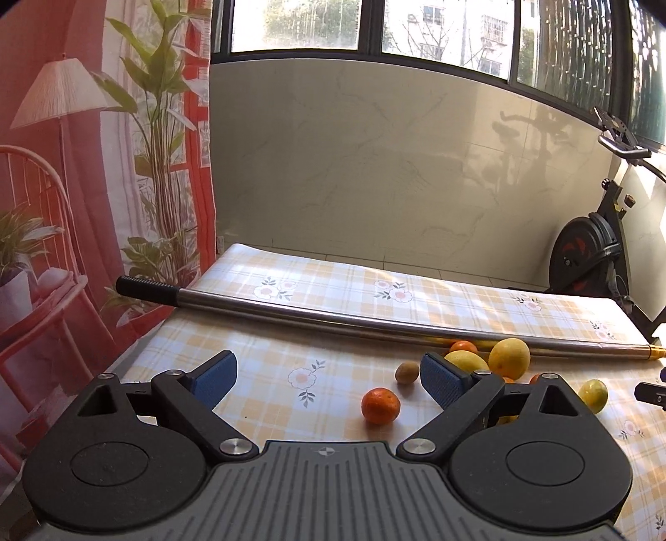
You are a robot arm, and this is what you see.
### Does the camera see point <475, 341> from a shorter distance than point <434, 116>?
Yes

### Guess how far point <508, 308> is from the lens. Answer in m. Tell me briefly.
The camera is 0.49 metres from point <508, 308>.

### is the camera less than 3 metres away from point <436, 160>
Yes

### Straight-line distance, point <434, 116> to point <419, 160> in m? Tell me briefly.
Around 0.23 metres.

